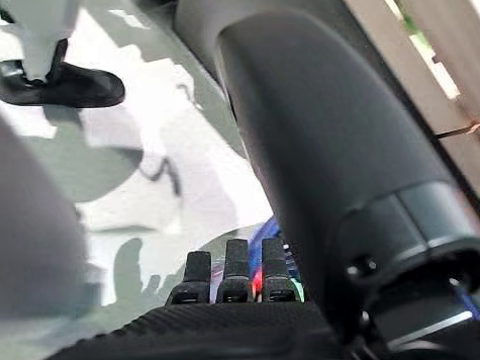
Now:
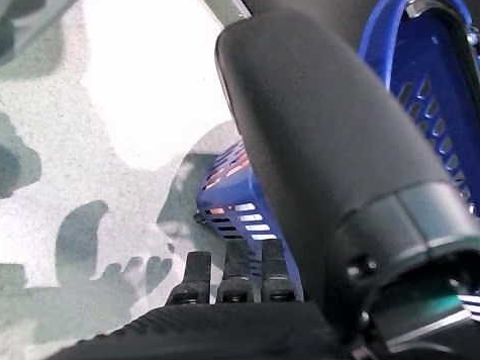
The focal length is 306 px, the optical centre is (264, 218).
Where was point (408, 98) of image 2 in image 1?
hidden
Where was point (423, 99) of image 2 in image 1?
hidden
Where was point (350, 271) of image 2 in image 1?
on the gripper
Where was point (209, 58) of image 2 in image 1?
[244, 205]
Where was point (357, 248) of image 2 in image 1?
on the gripper
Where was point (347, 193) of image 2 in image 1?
on the gripper
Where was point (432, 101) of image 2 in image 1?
hidden
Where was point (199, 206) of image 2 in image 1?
hidden
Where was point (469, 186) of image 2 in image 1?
hidden
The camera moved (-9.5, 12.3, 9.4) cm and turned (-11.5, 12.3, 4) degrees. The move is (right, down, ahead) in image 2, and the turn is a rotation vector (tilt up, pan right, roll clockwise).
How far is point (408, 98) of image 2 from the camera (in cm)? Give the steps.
In image 1: hidden, so can't triangulate
Depth ~ 40.6 cm
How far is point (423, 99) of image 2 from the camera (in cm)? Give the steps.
In image 1: hidden, so can't triangulate
Depth ~ 40.1 cm
